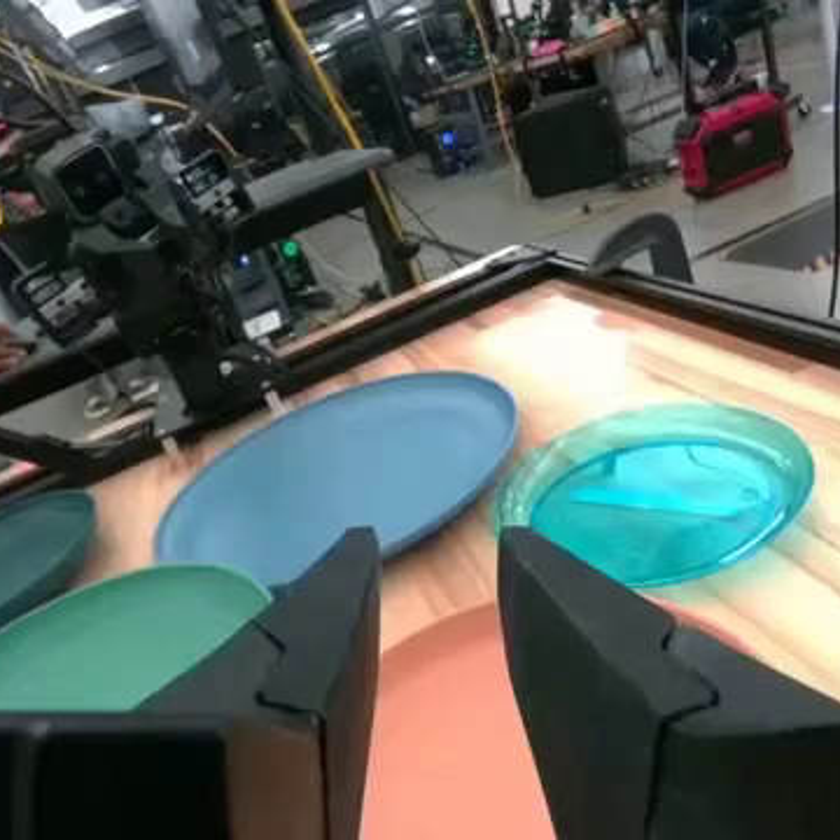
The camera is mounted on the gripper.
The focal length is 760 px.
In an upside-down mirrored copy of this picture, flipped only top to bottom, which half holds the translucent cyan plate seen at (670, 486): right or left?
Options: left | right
right
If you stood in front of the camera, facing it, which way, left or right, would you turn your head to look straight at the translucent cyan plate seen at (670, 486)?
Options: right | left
left
